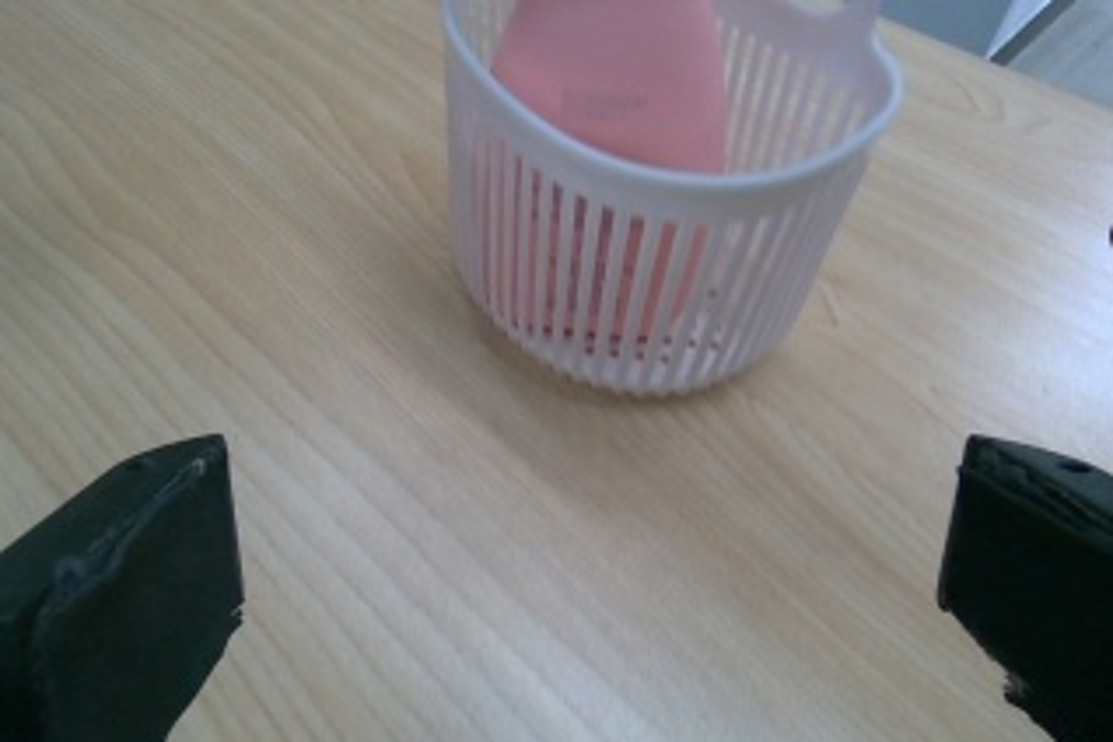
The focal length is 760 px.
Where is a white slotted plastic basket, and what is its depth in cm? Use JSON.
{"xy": [698, 246], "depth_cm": 18.0}
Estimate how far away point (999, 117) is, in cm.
34.8
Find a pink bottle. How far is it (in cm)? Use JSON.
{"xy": [607, 61], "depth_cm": 18.2}
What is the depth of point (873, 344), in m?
0.26
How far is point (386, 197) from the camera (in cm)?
30.4
